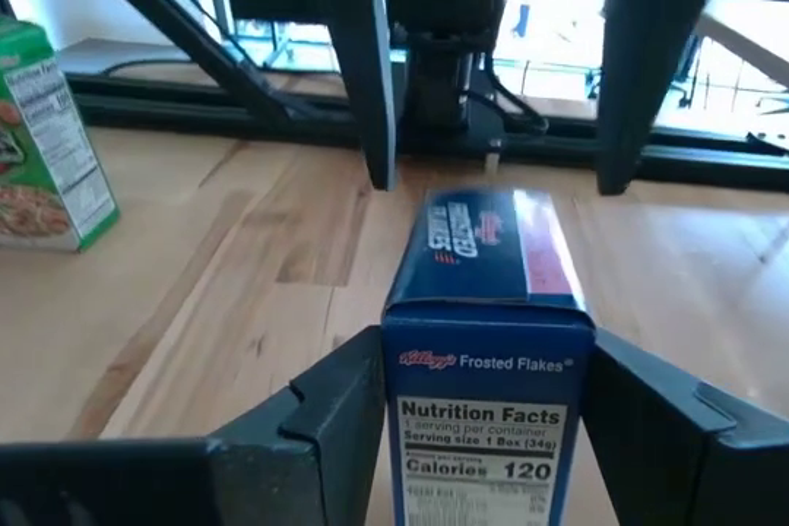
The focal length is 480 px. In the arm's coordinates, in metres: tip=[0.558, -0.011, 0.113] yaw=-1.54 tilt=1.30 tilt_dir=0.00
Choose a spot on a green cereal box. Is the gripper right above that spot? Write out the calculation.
Green cereal box: pixel (41, 205)
Where the gripper would land: (488, 342)
Offset right in the picture ≈ -0.233 m
Offset up in the picture ≈ 0.157 m
Picture right, in the arm's axes = (cos(yaw), sin(yaw)) = (cos(-1.54), sin(-1.54)) = (0.031, -1.000)
Picture up, in the arm's axes = (-sin(yaw), cos(yaw)) = (1.000, 0.031)
Move = offset right * picture right + offset up * picture up = -0.233 * (0.031, -1.000) + 0.157 * (1.000, 0.031) = (0.150, 0.238) m
Goal = tip + move = (0.558, -0.011) + (0.150, 0.238) = (0.708, 0.227) m
Distance to move = sqrt(0.150^2 + 0.238^2) = 0.281 m
Lined up (within 0.02 m)? 0.281 >= 0.02, so no
